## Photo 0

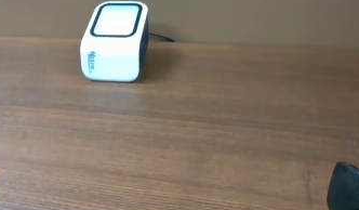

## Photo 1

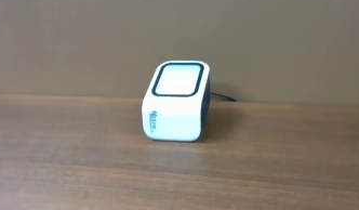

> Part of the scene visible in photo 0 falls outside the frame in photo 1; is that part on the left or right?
right
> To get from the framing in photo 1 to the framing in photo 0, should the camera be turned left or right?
right
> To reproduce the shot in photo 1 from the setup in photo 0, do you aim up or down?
up
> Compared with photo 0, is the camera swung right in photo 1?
no
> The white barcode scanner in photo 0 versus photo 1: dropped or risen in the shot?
risen
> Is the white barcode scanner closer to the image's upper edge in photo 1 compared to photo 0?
no
